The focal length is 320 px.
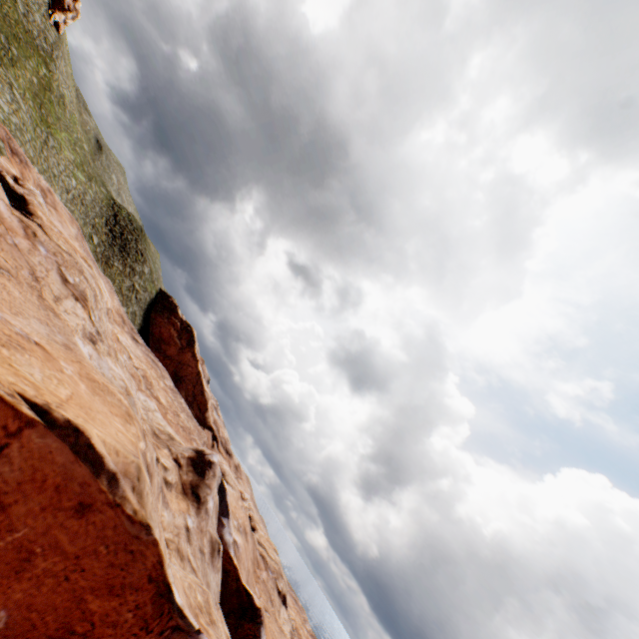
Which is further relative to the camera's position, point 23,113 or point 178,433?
point 23,113

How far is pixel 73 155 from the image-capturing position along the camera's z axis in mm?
43875

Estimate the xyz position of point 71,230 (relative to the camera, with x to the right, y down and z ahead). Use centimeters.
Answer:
(-2551, -919, 3284)

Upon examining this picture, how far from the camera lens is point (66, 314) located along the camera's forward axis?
54.3ft

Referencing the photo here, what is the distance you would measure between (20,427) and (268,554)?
40410 mm

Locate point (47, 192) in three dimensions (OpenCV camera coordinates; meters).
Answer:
(-26.88, -12.58, 31.56)

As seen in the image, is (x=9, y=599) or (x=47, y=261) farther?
(x=47, y=261)

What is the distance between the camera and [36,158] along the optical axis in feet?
109

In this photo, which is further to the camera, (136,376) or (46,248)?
(136,376)

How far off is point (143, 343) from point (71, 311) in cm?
2263

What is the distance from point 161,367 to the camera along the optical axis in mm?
38156

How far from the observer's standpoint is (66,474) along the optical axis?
7988mm

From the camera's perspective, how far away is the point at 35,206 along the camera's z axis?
2069cm

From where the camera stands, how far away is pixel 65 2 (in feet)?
170

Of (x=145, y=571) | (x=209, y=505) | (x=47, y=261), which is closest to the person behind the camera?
(x=145, y=571)

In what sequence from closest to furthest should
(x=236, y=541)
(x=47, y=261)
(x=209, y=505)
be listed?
(x=47, y=261) → (x=209, y=505) → (x=236, y=541)

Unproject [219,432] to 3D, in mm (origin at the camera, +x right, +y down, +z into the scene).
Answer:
(-17735, 20029, 56469)

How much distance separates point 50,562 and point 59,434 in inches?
123

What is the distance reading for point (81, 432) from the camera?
27.4 feet

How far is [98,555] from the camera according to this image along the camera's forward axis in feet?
27.6

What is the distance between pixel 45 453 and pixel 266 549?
3986 cm

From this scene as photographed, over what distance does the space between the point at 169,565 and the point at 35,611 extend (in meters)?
3.11

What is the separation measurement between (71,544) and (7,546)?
48.9 inches
